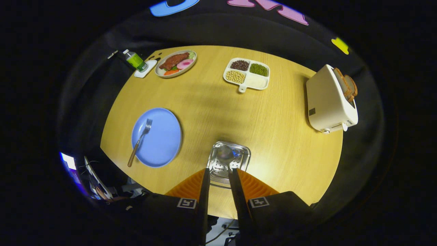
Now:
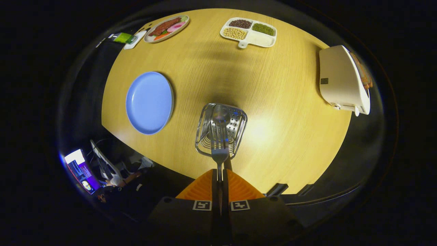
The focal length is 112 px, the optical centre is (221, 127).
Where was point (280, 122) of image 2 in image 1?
[277, 157]
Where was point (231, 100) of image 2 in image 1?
[234, 141]
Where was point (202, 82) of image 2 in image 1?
[208, 124]
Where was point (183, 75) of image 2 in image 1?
[190, 117]
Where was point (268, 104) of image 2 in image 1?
[266, 142]
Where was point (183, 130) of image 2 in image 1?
[188, 167]
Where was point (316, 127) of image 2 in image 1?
[310, 155]
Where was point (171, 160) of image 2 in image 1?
hidden
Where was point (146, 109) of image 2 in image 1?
[152, 143]
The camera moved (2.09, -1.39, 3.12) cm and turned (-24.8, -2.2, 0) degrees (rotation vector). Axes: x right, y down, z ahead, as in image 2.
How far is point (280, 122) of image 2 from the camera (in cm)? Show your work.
Same point in image 1: (277, 157)
Lens distortion: too large to triangulate
Depth: about 25.5 cm
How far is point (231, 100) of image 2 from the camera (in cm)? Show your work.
Same point in image 1: (234, 141)
Lens distortion: too large to triangulate
Depth: about 26.2 cm
